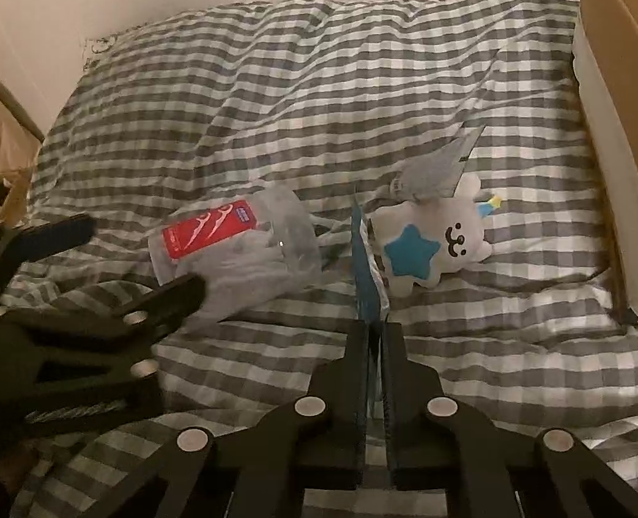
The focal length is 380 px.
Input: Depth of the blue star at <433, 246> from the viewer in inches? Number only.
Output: 7.2
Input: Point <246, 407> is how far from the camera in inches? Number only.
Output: 6.1
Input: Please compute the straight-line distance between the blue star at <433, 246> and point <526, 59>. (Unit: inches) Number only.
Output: 7.3
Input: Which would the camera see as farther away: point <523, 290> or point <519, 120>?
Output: point <519, 120>
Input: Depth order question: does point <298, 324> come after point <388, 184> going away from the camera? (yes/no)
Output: No
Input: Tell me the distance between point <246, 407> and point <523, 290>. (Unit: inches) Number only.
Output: 5.9
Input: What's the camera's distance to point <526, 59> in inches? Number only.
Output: 9.1
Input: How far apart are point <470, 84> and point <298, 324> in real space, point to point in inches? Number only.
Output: 8.5
